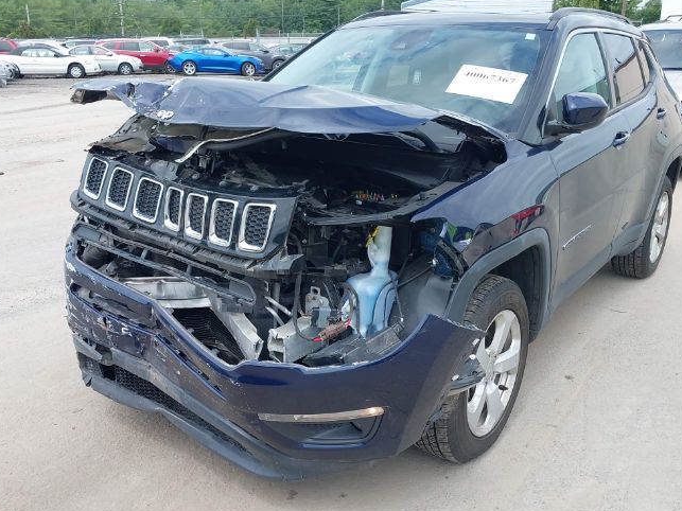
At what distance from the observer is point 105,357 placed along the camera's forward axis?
3040 mm

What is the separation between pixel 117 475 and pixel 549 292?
2.19 metres

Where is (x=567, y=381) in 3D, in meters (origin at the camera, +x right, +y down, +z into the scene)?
(1.25, 0.69, 4.01)

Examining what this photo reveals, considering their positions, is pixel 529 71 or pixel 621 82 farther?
pixel 621 82

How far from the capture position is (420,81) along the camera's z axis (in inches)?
154

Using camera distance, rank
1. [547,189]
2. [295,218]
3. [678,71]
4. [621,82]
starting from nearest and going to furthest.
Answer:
[295,218], [547,189], [621,82], [678,71]

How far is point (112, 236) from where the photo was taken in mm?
3128

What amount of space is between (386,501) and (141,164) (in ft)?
5.83

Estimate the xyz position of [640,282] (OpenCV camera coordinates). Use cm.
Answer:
(229, 21, 562)

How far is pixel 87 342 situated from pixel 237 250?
0.97 metres

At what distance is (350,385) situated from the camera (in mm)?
2474

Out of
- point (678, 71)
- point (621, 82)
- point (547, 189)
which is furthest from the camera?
point (678, 71)

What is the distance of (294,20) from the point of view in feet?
219

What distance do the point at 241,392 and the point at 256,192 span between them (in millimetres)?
764

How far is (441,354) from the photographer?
2.48 m

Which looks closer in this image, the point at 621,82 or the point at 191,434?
the point at 191,434

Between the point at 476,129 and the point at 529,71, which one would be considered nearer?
the point at 476,129

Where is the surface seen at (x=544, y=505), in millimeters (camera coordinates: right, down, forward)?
(825, 1014, 2954)

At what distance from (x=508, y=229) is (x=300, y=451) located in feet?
4.08

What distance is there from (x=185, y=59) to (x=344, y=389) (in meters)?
31.1

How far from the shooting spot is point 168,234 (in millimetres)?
2892

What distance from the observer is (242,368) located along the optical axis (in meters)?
2.48

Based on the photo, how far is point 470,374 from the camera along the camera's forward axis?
2817 mm
